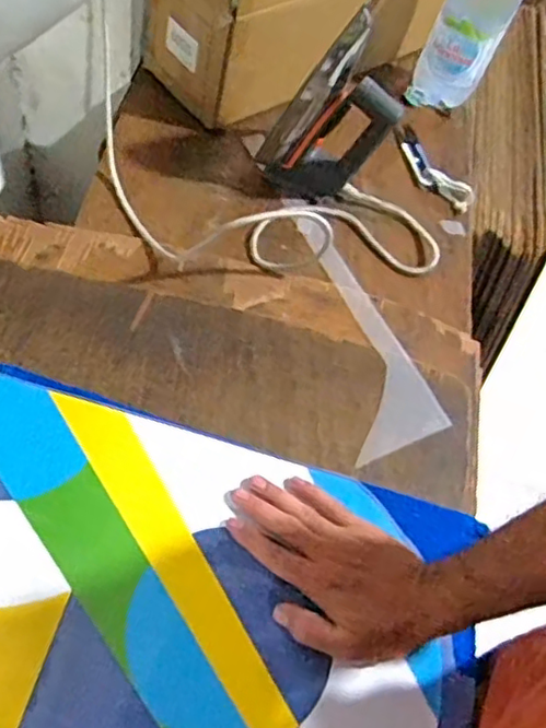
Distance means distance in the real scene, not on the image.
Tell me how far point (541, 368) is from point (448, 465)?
135.8 cm

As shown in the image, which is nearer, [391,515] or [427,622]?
[427,622]

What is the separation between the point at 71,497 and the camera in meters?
0.579

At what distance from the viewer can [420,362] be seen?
72.0cm

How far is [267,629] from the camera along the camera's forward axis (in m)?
0.553

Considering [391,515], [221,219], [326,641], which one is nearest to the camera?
[326,641]

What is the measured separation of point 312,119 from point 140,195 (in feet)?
0.712

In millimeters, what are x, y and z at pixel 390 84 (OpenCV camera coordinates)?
(172, -423, 1030)

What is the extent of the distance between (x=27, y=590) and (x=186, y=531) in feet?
0.444

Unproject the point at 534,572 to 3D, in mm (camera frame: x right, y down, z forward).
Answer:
(171, 137, 476)

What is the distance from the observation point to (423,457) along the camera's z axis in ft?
2.151

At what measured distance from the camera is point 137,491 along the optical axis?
594 mm

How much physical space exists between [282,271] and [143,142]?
24.6 centimetres

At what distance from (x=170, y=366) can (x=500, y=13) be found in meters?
0.651

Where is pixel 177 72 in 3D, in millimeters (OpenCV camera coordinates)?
(-123, -368, 838)

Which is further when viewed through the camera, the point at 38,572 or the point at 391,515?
the point at 391,515

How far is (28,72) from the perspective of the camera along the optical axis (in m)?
0.912

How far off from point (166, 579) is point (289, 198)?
46.9 cm

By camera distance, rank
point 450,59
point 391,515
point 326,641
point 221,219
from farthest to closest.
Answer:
point 450,59, point 221,219, point 391,515, point 326,641

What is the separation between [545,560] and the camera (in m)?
0.470

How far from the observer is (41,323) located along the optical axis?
67.3 centimetres

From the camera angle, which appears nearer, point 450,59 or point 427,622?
point 427,622

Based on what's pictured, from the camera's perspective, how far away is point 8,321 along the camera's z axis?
665 millimetres
